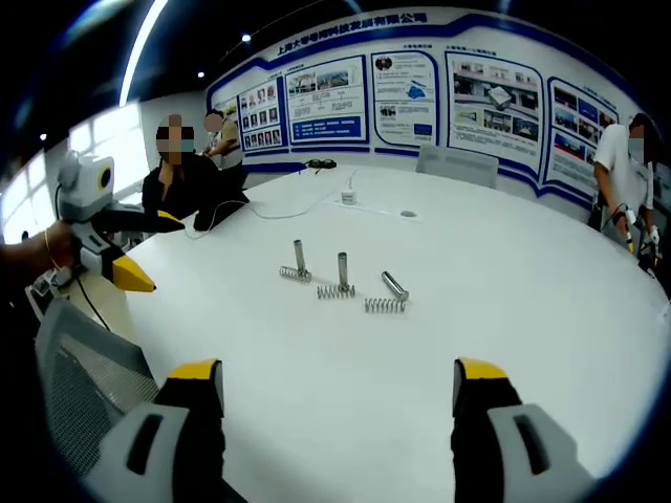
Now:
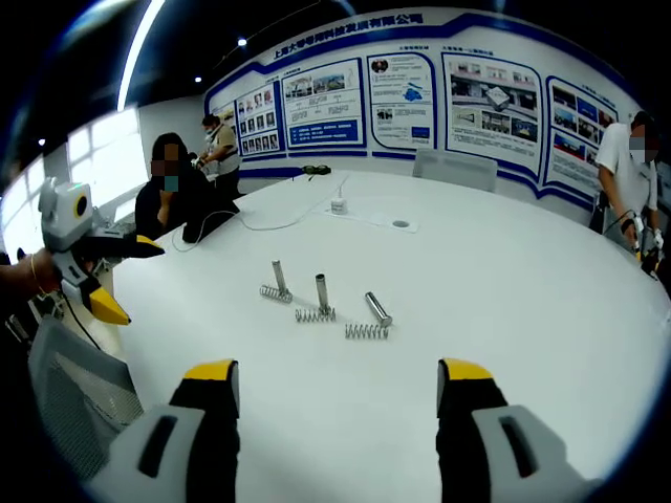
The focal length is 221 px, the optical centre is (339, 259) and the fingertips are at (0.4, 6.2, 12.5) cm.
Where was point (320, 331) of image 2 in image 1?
[340, 306]
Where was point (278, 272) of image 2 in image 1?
[298, 252]
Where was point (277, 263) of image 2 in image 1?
[298, 242]
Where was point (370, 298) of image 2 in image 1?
[386, 277]
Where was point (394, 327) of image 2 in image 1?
[411, 303]
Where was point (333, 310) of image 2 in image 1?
[353, 287]
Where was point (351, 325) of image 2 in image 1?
[371, 299]
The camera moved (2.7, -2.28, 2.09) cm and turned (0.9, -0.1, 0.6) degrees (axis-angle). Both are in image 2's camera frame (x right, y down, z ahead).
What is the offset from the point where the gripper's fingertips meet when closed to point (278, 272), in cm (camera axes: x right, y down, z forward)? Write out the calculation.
Same point in image 1: (298, 252)
Lens distortion: too large to triangulate
Depth by eye ≈ 30.3 cm
Right of the camera ≈ -8.6 cm
Down from the camera ≈ 1.9 cm
From the fingertips = (right, down, depth) − fingertips = (-8.6, 1.9, 30.3) − (0.4, 6.2, 12.5) = (-9.0, -4.3, 17.8) cm
Between the fingers? no
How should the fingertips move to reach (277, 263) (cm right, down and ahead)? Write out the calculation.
Same point in image 1: (298, 242)
Lens distortion: too large to triangulate
Depth by eye ≈ 29.7 cm
Right of the camera ≈ -8.6 cm
Down from the camera ≈ 0.6 cm
From the fingertips = (right, down, depth) − fingertips = (-8.6, 0.6, 29.7) − (0.4, 6.2, 12.5) = (-9.0, -5.6, 17.2) cm
Between the fingers? no
